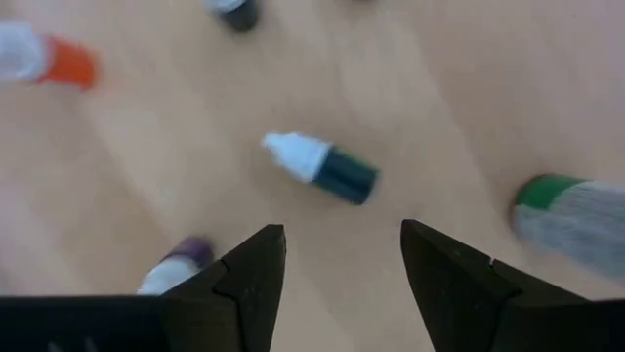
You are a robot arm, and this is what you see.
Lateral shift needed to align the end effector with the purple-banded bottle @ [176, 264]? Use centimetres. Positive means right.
-6.7
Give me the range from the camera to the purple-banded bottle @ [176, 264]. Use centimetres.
12.7
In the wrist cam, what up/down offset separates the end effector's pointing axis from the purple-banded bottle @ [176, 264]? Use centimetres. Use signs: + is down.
2.1
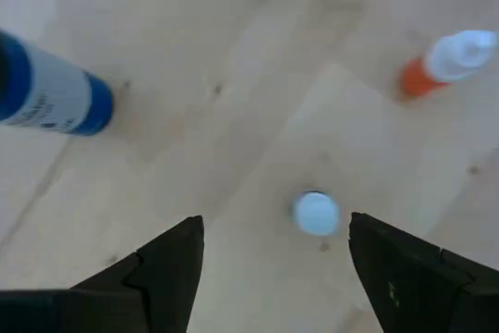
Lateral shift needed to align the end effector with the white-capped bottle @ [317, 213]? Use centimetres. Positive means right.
2.2
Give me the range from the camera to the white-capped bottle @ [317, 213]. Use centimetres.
13.4
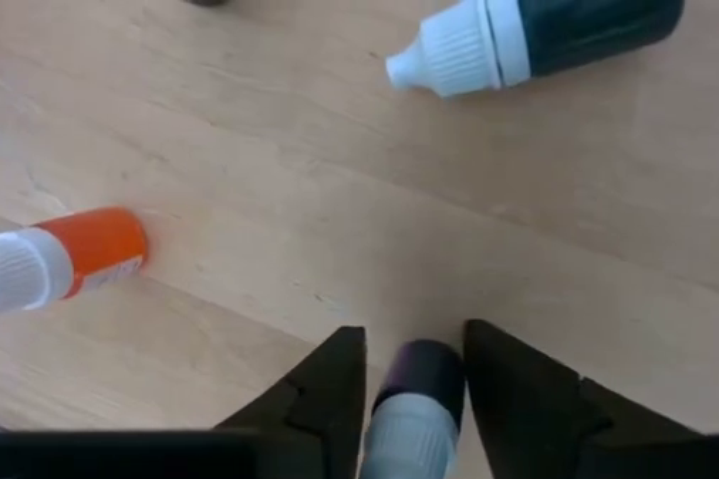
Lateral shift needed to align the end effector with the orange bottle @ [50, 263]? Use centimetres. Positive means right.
-8.3
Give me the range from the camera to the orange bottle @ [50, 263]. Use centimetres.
10.2
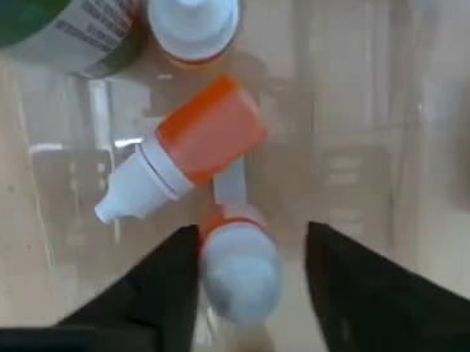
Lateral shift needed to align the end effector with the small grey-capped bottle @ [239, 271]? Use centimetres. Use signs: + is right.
-0.4
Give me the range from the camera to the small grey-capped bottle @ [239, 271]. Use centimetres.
8.3
